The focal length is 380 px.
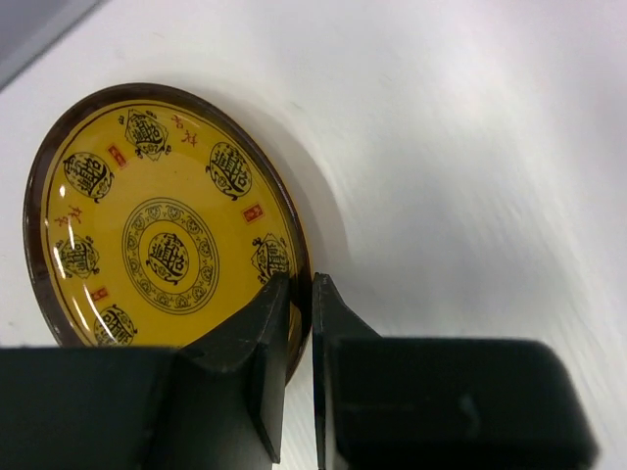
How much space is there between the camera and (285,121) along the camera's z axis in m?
0.161

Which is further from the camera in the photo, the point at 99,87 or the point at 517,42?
the point at 99,87

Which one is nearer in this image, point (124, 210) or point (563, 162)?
point (563, 162)

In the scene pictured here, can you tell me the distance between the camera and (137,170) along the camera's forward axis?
171mm

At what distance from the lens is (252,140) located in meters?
0.152

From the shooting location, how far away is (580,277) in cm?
13.8

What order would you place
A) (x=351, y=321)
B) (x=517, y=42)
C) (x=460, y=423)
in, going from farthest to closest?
(x=517, y=42)
(x=351, y=321)
(x=460, y=423)

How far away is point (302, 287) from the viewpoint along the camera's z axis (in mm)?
153

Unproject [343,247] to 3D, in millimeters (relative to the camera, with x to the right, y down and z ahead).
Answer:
(12, 3, 162)

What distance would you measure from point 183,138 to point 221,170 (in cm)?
2.2

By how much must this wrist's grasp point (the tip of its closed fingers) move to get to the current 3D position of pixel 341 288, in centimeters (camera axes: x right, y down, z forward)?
(1.7, 0.4, 1.5)

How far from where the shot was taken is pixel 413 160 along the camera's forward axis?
5.84 inches

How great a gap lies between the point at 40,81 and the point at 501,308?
0.798ft

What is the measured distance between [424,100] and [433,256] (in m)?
0.060

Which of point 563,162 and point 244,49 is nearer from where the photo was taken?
point 563,162

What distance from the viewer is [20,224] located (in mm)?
214

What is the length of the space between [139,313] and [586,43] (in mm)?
210

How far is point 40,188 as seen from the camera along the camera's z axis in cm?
18.6

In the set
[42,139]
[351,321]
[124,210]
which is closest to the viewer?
[351,321]

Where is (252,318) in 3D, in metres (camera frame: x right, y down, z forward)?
(-0.016, 0.020, 0.097)

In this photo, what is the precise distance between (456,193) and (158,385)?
0.440ft

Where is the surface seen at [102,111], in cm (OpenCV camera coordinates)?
(-9.4, -5.7, 16.7)

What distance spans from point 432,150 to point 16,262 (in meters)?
0.237

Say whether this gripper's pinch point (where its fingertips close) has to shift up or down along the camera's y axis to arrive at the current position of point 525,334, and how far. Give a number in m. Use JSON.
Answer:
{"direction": "down", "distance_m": 0.020}

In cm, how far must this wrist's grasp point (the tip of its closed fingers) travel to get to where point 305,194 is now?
3.8

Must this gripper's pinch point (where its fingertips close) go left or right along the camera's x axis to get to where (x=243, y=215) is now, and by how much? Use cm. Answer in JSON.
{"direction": "left", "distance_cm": 2.4}

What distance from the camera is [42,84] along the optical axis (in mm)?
194
